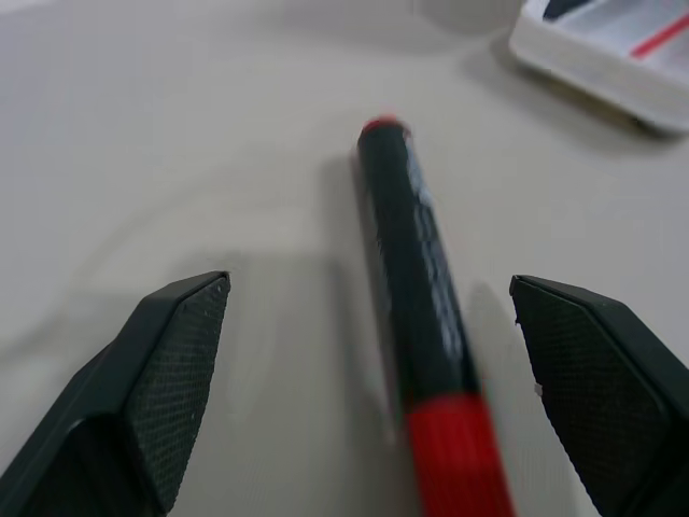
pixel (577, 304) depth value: 7.6 cm
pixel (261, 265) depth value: 12.2 cm
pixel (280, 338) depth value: 10.9 cm
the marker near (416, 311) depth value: 10.0 cm
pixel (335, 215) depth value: 13.2 cm
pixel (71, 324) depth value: 11.0 cm
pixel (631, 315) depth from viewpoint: 7.2 cm
